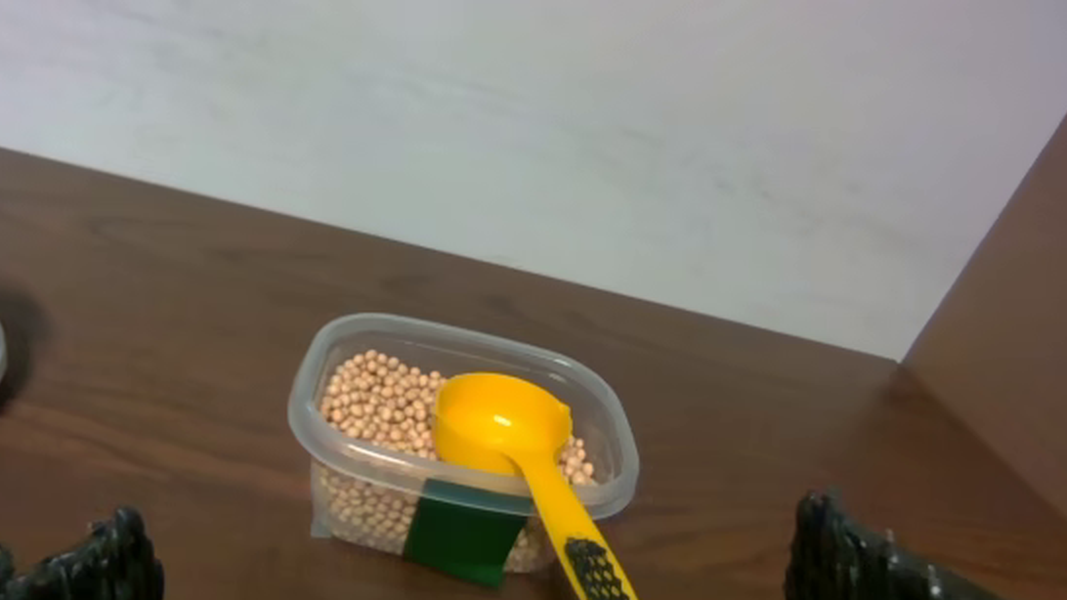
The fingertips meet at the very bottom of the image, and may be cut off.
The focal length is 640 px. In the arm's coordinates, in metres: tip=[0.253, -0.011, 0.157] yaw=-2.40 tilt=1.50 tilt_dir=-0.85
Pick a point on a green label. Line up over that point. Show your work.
Green label: pixel (468, 536)
Going straight down, the gripper lands: below the picture
Gap right in the picture: about 0.032 m
Gap up in the picture: about 0.136 m
Picture right, in the arm's axes = (cos(yaw), sin(yaw)) = (cos(-2.40), sin(-2.40)) = (-0.737, -0.675)
Picture up, in the arm's axes = (-sin(yaw), cos(yaw)) = (0.675, -0.737)
Move = gap right * picture right + gap up * picture up = 0.032 * (-0.737, -0.675) + 0.136 * (0.675, -0.737) = (0.068, -0.122) m
Target = tip + move = (0.253, -0.011) + (0.068, -0.122) = (0.321, -0.133) m
Length of the move = sqrt(0.068^2 + (-0.122)^2) = 0.140 m
Lined up before the move (within 0.02 m)? 0.140 >= 0.02, so no
